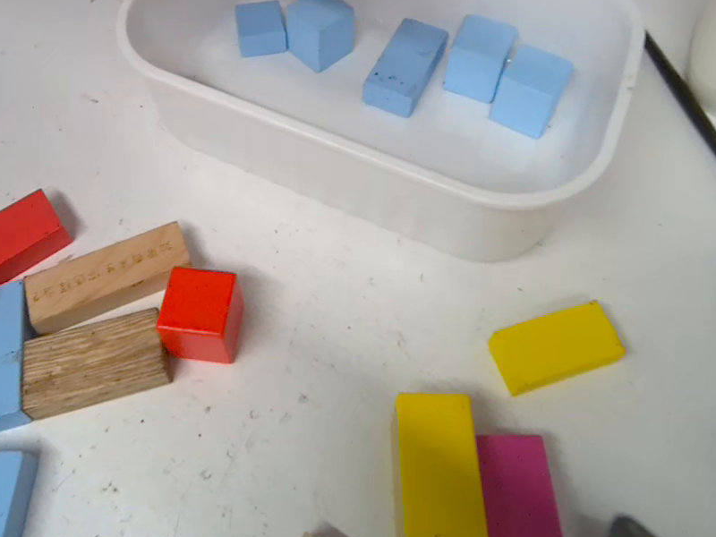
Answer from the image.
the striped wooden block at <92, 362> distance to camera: 25.2 centimetres.
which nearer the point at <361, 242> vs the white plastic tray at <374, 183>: The white plastic tray at <374, 183>.
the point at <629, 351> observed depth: 28.5 centimetres.
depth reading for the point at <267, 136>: 27.0 centimetres.
